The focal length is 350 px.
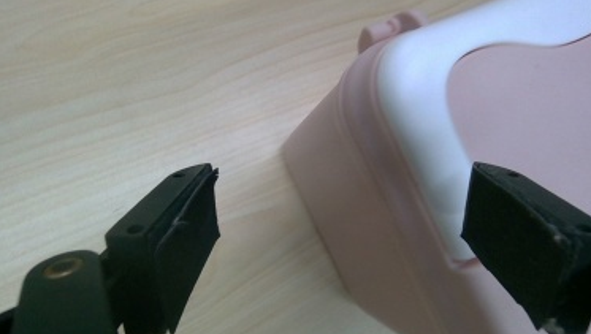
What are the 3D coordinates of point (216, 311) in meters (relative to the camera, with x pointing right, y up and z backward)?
(-0.053, -0.096, -0.233)

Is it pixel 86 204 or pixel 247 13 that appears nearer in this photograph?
pixel 86 204

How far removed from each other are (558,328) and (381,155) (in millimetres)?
68

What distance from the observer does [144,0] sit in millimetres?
247

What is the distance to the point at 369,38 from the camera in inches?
5.35

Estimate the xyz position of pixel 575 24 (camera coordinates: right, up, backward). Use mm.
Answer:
(117, 59, -137)

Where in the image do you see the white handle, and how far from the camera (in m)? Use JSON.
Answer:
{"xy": [447, 59], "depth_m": 0.114}

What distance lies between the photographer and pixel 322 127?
0.549 feet

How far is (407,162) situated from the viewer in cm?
11.2

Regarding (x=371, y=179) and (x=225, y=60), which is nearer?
(x=371, y=179)

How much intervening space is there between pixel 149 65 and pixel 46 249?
133 millimetres

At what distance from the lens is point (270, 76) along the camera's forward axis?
263mm

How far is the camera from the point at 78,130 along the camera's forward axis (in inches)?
8.87

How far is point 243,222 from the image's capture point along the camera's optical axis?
244mm

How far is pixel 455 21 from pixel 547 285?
0.307ft

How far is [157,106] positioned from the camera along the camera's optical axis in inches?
9.44

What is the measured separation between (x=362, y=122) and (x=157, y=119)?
6.60 inches

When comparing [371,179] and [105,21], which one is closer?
[371,179]
